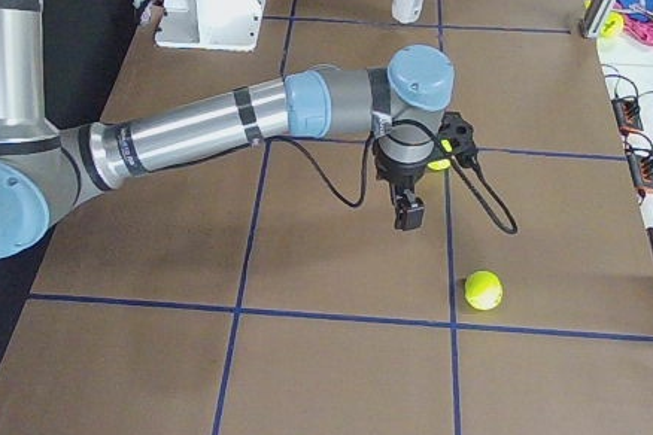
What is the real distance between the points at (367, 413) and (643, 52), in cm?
125.9
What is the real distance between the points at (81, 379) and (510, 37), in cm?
123.0
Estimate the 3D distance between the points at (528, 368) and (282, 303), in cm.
45.2
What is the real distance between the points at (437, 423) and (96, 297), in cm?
65.7
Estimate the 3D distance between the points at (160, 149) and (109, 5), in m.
0.954
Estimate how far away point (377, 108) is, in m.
0.617
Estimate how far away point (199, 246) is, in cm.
109.6
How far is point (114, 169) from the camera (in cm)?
72.6
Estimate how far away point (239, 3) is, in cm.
144.5
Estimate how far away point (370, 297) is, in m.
1.035
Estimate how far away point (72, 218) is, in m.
1.125
